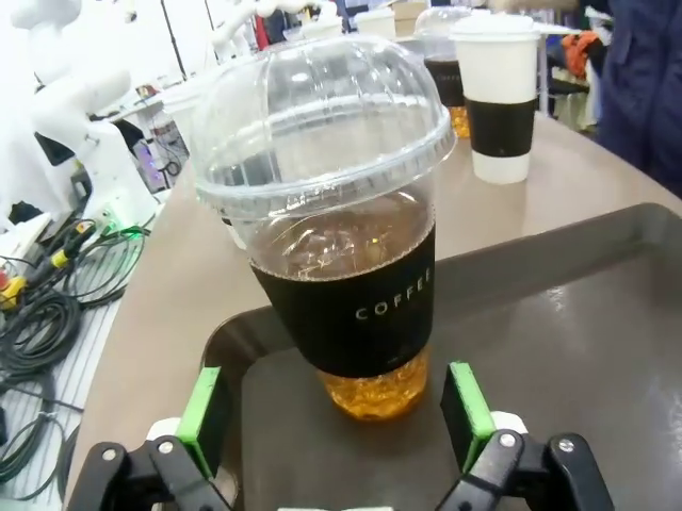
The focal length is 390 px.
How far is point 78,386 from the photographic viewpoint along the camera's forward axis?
454 millimetres

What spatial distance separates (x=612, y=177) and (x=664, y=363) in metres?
0.260

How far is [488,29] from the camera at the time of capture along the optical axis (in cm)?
27.4

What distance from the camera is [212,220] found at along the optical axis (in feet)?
1.443

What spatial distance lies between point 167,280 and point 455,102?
0.398 m

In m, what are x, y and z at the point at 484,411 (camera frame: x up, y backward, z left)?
(-0.043, -0.103, -0.042)

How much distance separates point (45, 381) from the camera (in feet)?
1.531

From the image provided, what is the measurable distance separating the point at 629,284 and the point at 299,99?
0.266 metres

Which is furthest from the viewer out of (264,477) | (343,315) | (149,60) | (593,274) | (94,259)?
(149,60)

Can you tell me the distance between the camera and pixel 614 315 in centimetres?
21.3

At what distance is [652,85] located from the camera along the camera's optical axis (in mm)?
333

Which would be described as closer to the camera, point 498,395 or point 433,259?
point 433,259

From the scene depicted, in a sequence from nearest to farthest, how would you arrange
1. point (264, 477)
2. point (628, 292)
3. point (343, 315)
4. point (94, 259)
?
point (343, 315), point (264, 477), point (628, 292), point (94, 259)

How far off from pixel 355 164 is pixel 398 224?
27 millimetres

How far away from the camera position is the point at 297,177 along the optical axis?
0.320 ft

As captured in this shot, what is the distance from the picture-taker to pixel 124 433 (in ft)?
0.723

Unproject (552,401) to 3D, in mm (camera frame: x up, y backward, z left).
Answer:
(-76, -183, -117)

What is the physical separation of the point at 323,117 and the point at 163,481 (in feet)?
0.334

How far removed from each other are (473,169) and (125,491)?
1.371 ft

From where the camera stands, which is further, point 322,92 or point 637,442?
point 637,442

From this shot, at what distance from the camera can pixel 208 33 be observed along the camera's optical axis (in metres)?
2.308

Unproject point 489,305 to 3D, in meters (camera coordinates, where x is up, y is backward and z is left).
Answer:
(-0.027, -0.249, -0.101)

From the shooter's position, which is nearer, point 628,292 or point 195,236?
point 628,292
